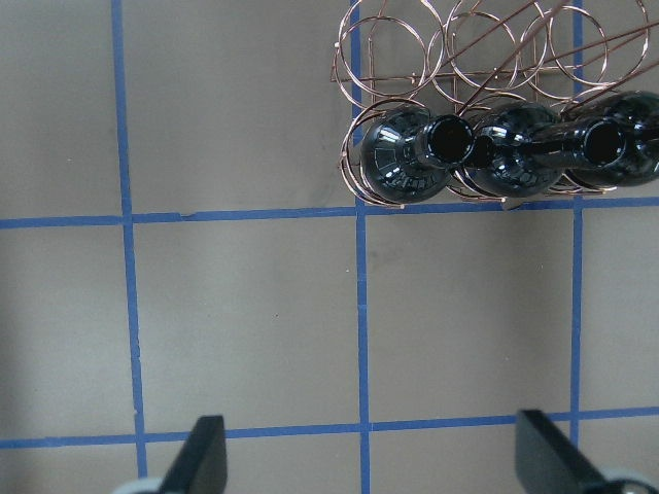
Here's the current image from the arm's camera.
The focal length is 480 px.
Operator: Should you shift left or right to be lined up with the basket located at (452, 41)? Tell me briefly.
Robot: Right, I think.
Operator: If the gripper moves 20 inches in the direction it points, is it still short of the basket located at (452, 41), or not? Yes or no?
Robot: no
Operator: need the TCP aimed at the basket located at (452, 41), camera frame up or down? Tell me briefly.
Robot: Direction: up.
